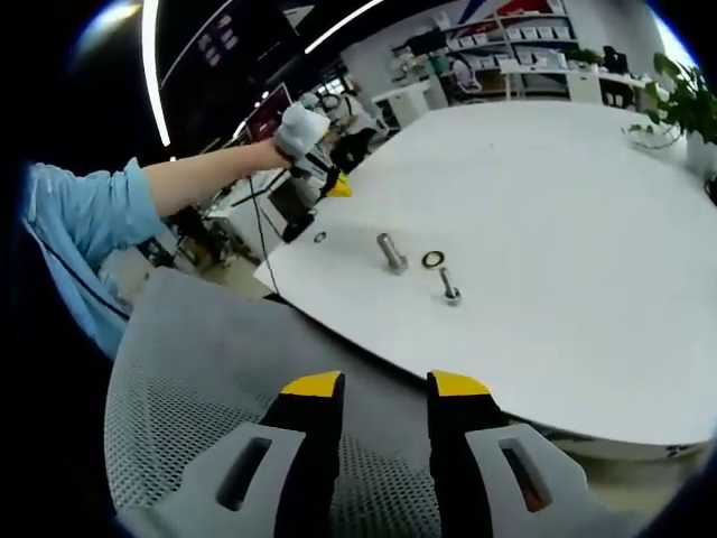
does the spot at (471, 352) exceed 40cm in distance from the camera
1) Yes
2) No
2)
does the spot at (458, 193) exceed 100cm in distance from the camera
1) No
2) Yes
1)
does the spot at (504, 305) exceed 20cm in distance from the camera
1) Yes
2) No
1)
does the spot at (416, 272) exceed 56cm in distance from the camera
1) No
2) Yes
1)
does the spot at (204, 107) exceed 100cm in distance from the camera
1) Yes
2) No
1)
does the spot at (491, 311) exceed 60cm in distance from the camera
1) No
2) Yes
1)
